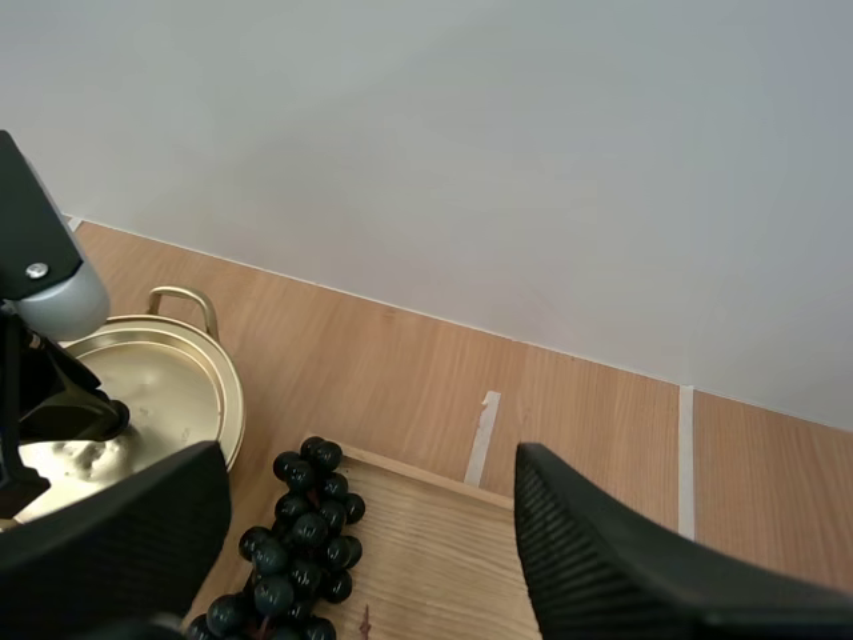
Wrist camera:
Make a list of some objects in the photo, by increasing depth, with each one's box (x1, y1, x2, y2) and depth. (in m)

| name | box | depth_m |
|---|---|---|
| dark grape bunch | [187, 436, 365, 640] | 0.312 |
| gold metal pan | [16, 287, 245, 521] | 0.352 |
| wooden tray | [316, 444, 541, 640] | 0.355 |

